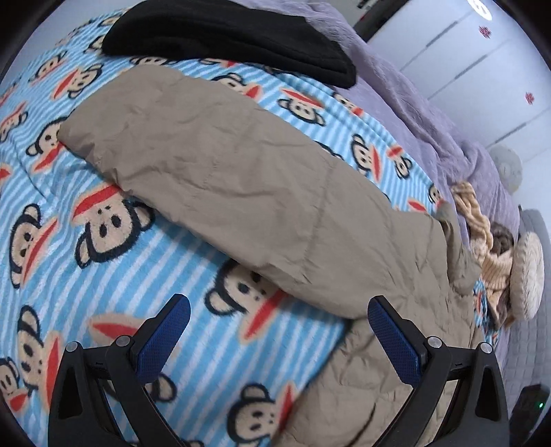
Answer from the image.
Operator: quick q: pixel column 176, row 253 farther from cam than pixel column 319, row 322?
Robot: No.
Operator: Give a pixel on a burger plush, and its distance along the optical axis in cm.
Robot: This image doesn't seem to have a burger plush in it.
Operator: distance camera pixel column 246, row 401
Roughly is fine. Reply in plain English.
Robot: Approximately 13 centimeters.
